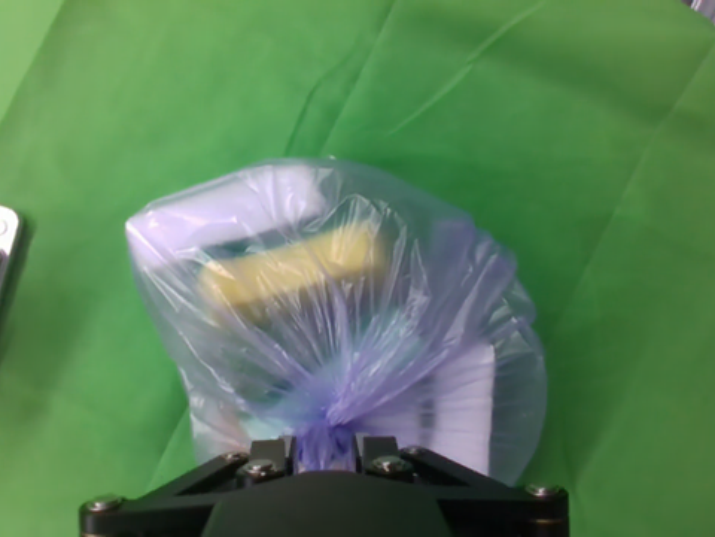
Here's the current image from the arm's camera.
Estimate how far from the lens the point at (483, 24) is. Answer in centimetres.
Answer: 42.2 cm
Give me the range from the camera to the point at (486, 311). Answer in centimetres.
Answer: 34.6 cm
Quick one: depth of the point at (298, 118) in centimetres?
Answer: 41.8 cm
